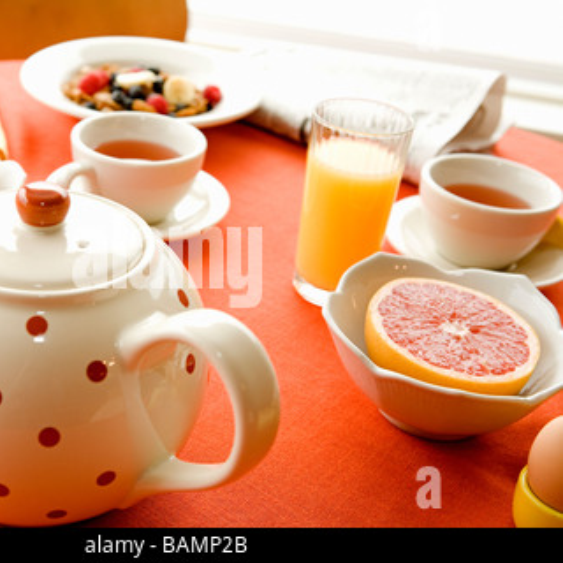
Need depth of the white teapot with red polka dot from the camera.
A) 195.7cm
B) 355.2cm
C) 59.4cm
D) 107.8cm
C
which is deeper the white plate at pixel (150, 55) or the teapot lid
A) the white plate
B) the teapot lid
A
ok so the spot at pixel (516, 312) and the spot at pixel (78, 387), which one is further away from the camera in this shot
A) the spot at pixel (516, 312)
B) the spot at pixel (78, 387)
A
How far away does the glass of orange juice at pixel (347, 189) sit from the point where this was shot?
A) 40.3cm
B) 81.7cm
B
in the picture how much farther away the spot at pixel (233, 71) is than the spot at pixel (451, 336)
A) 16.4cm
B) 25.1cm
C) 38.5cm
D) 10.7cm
C
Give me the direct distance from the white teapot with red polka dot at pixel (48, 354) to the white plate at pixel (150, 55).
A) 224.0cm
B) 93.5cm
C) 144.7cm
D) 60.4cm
D
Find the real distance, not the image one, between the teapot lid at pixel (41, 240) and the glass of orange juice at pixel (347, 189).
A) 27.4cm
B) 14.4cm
A
